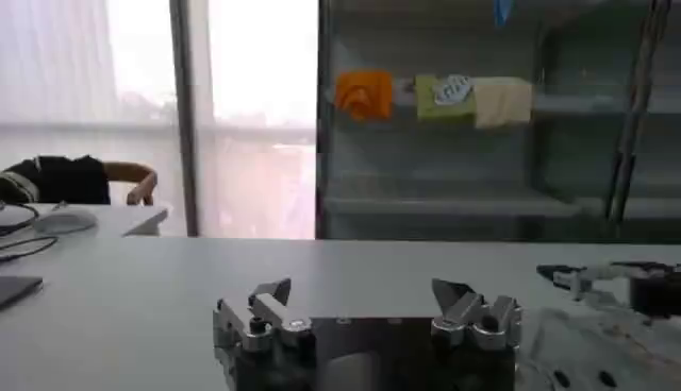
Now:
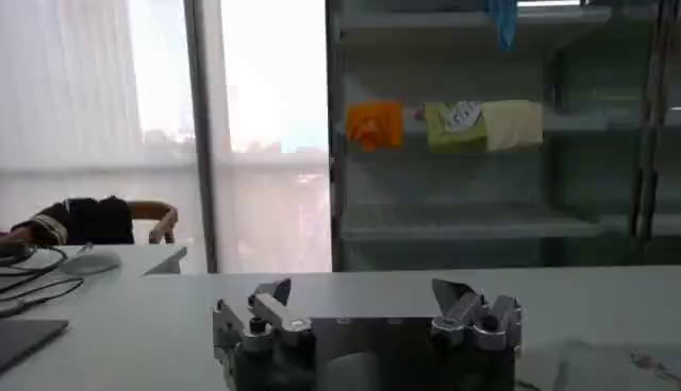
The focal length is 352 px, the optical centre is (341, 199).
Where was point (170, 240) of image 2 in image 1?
[149, 202]
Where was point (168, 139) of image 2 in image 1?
[146, 102]
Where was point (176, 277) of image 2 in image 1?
[155, 240]
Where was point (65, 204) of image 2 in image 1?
[35, 162]
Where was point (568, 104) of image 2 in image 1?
[557, 85]
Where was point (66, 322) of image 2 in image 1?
[39, 279]
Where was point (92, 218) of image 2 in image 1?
[65, 177]
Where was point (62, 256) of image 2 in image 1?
[33, 214]
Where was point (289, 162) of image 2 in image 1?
[275, 129]
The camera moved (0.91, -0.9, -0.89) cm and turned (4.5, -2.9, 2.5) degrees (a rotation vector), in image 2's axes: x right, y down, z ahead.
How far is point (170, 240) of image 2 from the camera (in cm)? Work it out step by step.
Match in image 1: (149, 202)
Lens distortion: small
Corrected for the turn = (149, 202) rotated by (-4.5, 2.9, -2.5) degrees = (172, 237)
Disparity in y = 237 - 240 = -3 px, too small to triangulate
Estimated depth ≈ 152.8 cm
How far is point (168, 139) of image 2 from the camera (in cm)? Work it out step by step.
Match in image 1: (146, 102)
Lens distortion: small
Corrected for the turn = (146, 102) rotated by (-4.5, 2.9, -2.5) degrees = (168, 141)
Disparity in y = 141 - 139 = 2 px, too small to triangulate
Estimated depth ≈ 184.3 cm
